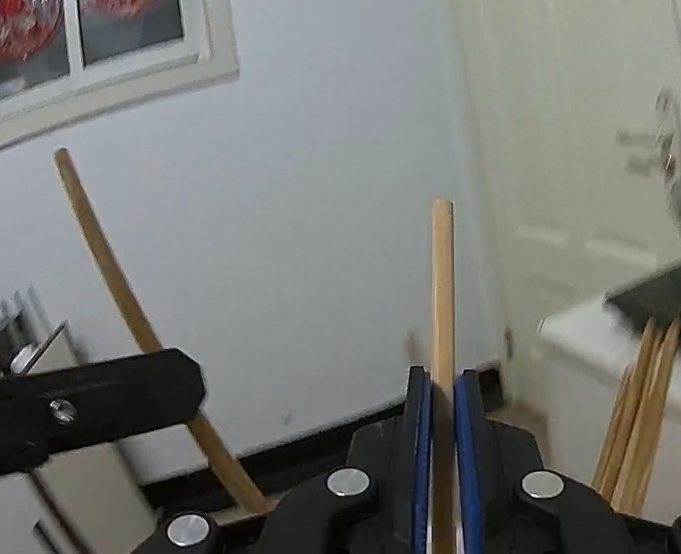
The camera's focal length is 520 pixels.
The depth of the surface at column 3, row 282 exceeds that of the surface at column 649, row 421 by 118 centimetres.
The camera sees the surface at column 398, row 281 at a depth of 168 centimetres.
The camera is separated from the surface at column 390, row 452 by 9 centimetres.
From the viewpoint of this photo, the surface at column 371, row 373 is 173 centimetres away.
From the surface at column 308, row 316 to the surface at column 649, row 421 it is 146 centimetres.
